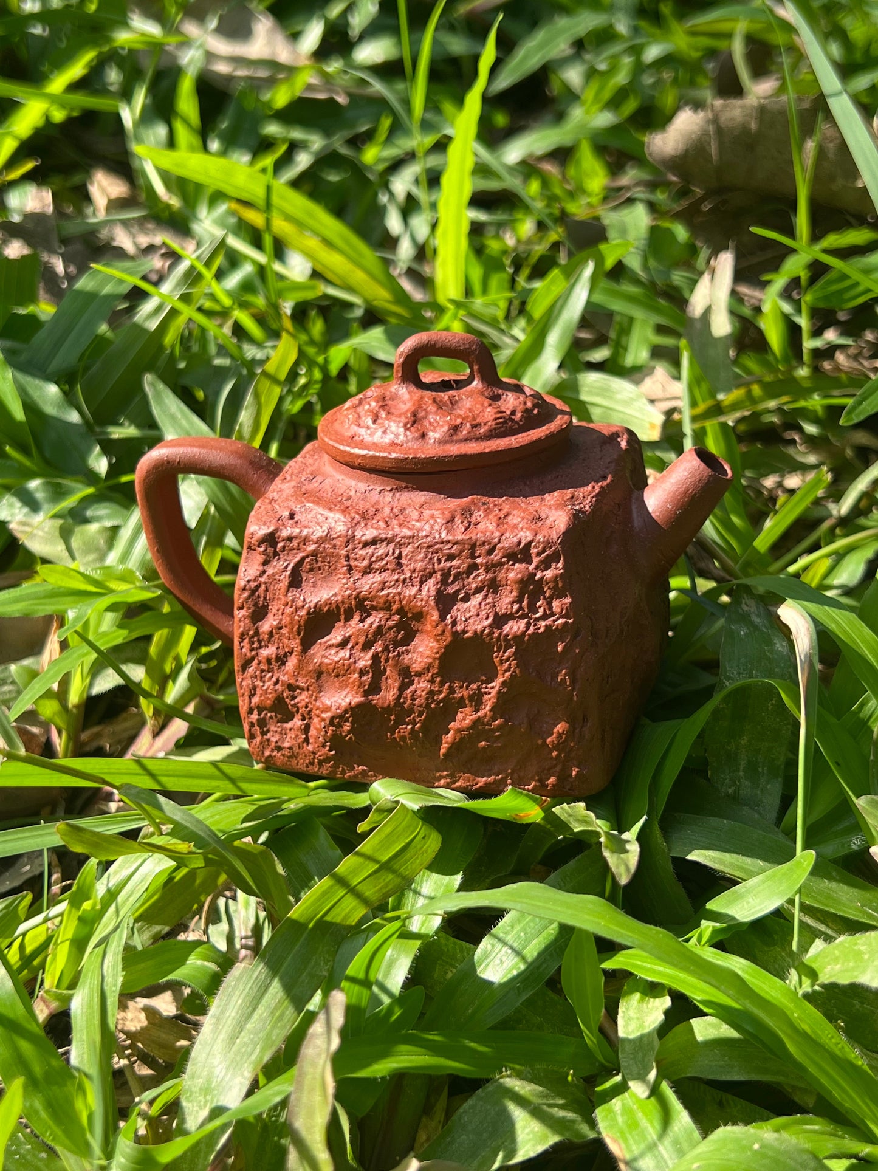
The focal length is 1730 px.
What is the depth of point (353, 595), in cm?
38.7
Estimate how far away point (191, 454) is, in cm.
41.8
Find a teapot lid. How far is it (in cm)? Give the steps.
Pixel: (442, 414)
Endpoints: (318, 428), (563, 404)
Apparent size = √((563 − 318)² + (428 − 404)²) = 246 px
Actual size ≈ 5.6 cm
Depth = focal length × actual size ÷ apparent size = 1730 × 5.6 ÷ 246 = 39.4 cm
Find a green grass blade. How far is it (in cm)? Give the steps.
Pixel: (460, 186)
Endpoints: (442, 304), (497, 17)
Apparent size = √((497 − 442)² + (304 − 17)²) = 292 px
Actual size ≈ 8.8 cm
Depth = focal length × actual size ÷ apparent size = 1730 × 8.8 ÷ 292 = 52.1 cm
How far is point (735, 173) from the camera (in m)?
0.573
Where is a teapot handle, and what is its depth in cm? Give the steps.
Pixel: (175, 527)
Endpoints: (191, 614), (198, 438)
Apparent size = √((198 − 191)² + (614 − 438)²) = 176 px
Actual size ≈ 4.3 cm
Depth = focal length × actual size ÷ apparent size = 1730 × 4.3 ÷ 176 = 42.3 cm
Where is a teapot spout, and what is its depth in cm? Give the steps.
Pixel: (683, 504)
Endpoints: (651, 564), (709, 451)
Apparent size = √((709 − 651)² + (564 − 451)²) = 127 px
Actual size ≈ 2.9 cm
Depth = focal length × actual size ÷ apparent size = 1730 × 2.9 ÷ 127 = 39.5 cm
